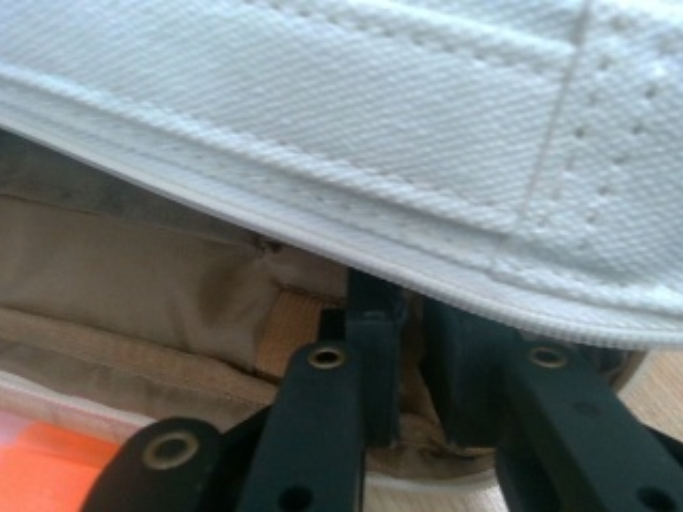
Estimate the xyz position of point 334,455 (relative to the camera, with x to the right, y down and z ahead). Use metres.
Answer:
(-0.001, 0.021, 0.049)

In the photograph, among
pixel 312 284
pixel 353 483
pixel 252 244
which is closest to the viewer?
pixel 353 483

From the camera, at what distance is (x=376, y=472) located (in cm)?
8.7

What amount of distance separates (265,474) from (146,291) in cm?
9.5

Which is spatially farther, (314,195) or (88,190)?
(88,190)

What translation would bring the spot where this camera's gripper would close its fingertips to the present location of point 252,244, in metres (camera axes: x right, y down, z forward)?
(-0.039, -0.010, 0.019)

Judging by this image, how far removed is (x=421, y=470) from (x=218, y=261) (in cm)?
7.6

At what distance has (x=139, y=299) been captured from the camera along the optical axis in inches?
5.06

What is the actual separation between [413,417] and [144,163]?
0.07 metres

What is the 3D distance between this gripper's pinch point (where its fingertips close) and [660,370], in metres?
0.07

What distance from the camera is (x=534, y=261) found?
0.174 ft

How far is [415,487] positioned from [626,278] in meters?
0.06

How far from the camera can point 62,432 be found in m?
0.11

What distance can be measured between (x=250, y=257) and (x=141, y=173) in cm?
6.2

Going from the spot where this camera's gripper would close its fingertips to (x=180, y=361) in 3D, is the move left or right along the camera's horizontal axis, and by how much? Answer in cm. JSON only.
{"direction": "left", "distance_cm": 5.5}

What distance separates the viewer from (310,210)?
0.06 meters

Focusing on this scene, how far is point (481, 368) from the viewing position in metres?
0.07

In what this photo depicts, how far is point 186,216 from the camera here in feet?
0.45

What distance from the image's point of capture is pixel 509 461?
67 millimetres

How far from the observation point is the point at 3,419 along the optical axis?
117mm

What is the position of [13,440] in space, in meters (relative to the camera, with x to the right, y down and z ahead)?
(-0.074, 0.042, 0.108)

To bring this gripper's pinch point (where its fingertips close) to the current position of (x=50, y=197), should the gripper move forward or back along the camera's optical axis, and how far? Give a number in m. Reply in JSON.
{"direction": "forward", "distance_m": 0.032}

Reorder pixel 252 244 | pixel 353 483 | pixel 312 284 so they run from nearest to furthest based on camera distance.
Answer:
pixel 353 483
pixel 312 284
pixel 252 244

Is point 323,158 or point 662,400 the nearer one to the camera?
point 323,158

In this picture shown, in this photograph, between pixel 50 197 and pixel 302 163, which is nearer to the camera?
pixel 302 163

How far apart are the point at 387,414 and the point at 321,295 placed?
1.43 inches

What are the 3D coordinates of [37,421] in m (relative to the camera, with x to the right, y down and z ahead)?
(-0.074, 0.040, 0.116)
